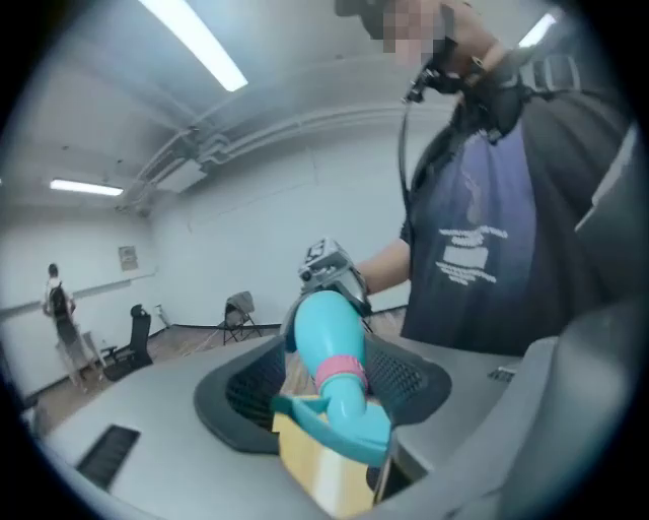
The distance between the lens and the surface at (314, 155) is 229.5 centimetres.
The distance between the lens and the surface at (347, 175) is 229.6 centimetres.
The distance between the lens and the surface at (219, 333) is 262.7 centimetres.
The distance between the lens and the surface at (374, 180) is 226.7 centimetres.
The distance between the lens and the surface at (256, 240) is 256.0 centimetres.
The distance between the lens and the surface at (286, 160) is 234.5 centimetres.
